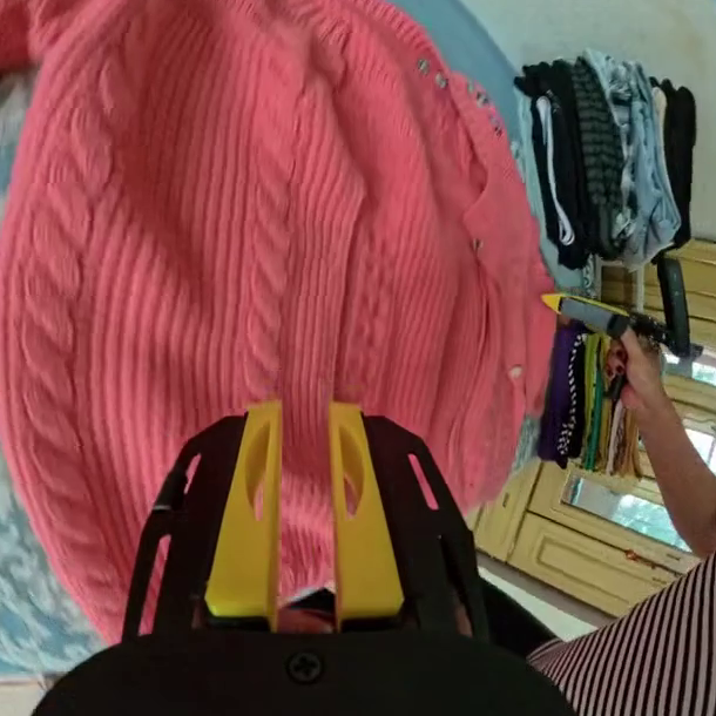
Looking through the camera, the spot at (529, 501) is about 141.8 cm away.
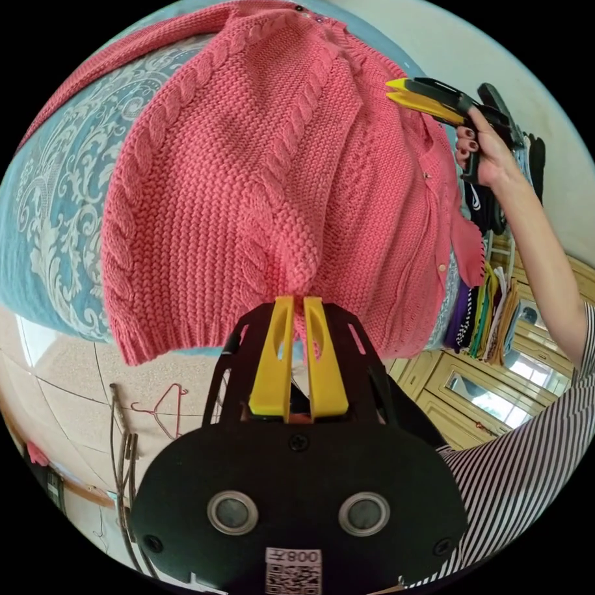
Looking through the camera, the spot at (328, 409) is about 6.0 cm away.
